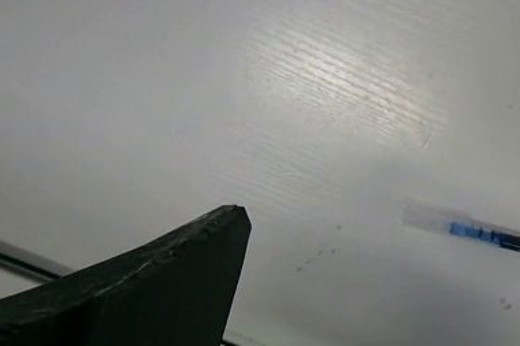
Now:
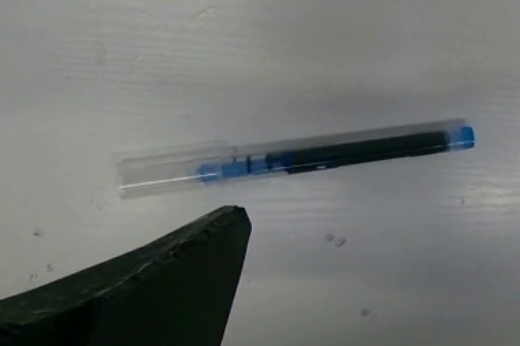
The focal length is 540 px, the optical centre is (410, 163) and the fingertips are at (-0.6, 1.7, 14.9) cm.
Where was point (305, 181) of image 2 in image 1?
[505, 255]
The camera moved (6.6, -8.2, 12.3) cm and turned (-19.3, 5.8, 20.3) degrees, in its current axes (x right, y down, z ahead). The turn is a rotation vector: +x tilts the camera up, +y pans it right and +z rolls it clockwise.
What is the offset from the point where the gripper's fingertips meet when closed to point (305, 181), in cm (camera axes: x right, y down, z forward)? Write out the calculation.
In image 1: (505, 255)
Lens distortion: small
With the camera's turn undone = (505, 255) rotated by (19.3, -5.8, -20.3) degrees = (444, 46)
Parallax in x = 444 - 305 = 139 px
Pixels from centre = 444 - 410 = 34 px
Depth = (focal length * move right - pixels from centre * move ahead) / parallax = (540 * 6.6 - 34 * 12.3) / 139 = (3564 - 418.2) / 139 = 3145.8 / 139 = 22.6 cm
Right of the camera = (x - centre x) * depth / focal length = (305 - 410) * 22.6 / 540 = -4.4 cm
Down from the camera = (y - centre y) * depth / focal length = (181 - 163) * 22.6 / 540 = 0.8 cm
From the fingertips = (right, down, depth) - fingertips = (-4.4, 0.8, 22.6) - (-0.6, 1.7, 14.9) = (-3.8, -0.9, 7.7) cm
Between the fingers? no
